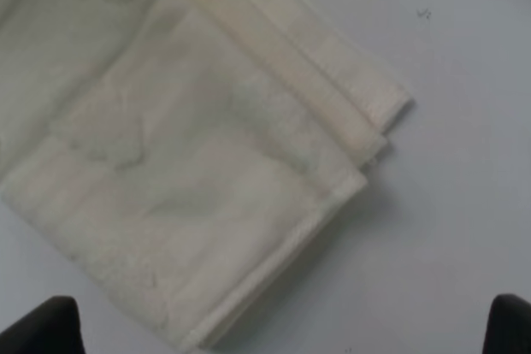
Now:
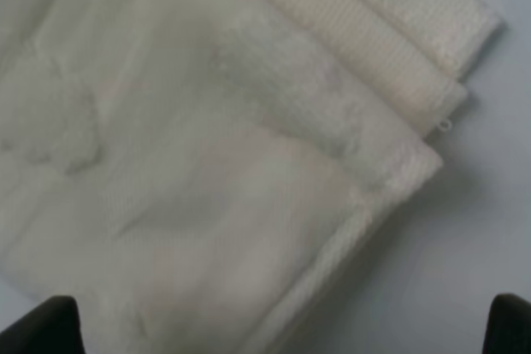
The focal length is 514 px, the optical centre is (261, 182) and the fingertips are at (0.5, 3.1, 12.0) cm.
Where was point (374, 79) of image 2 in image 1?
[329, 127]
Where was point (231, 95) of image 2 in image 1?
[237, 127]
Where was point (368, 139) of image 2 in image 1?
[323, 163]
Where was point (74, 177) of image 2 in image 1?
[121, 172]
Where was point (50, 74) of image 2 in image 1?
[114, 102]
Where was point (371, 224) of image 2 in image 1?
[320, 221]
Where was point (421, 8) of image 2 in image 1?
[362, 85]
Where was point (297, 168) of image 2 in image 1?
[276, 178]
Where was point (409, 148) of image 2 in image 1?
[348, 171]
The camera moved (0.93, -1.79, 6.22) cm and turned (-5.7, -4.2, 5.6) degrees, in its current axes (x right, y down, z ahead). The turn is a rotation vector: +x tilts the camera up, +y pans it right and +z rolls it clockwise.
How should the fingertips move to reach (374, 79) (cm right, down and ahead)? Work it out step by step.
Same point in image 1: (329, 127)
Lens distortion: small, but there's too little parallax to triangulate reliably
Estimated depth: about 12.4 cm
Right of the camera = (x - centre x) * depth / focal length = (374 - 261) * 12.4 / 514 = 2.7 cm
Down from the camera = (y - centre y) * depth / focal length = (79 - 182) * 12.4 / 514 = -2.5 cm
Offset = (right, down, depth) - fingertips = (2.7, -2.5, 12.4) - (0.5, 3.1, 12.0) = (2.2, -5.6, 0.4) cm
Is that point where the fingertips would close? no
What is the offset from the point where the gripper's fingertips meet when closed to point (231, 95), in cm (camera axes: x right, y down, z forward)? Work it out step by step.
Same point in image 1: (237, 127)
Lens distortion: small
With the camera's turn undone = (237, 127) rotated by (5.7, 4.2, -5.6) degrees = (267, 76)
Parallax in x = 267 - 231 = 36 px
Pixels from centre = 267 - 261 = 6 px
Depth = (focal length * move right - pixels from centre * move ahead) / parallax = (514 * 0.93 - 6 * 6.22) / 36 = (478.02 - 37.32) / 36 = 440.7 / 36 = 12.2 cm
Right of the camera = (x - centre x) * depth / focal length = (231 - 261) * 12.2 / 514 = -0.7 cm
Down from the camera = (y - centre y) * depth / focal length = (95 - 182) * 12.2 / 514 = -2.1 cm
Offset = (right, down, depth) - fingertips = (-0.7, -2.1, 12.2) - (0.5, 3.1, 12.0) = (-1.2, -5.2, 0.2) cm
Is that point where the fingertips would close? no
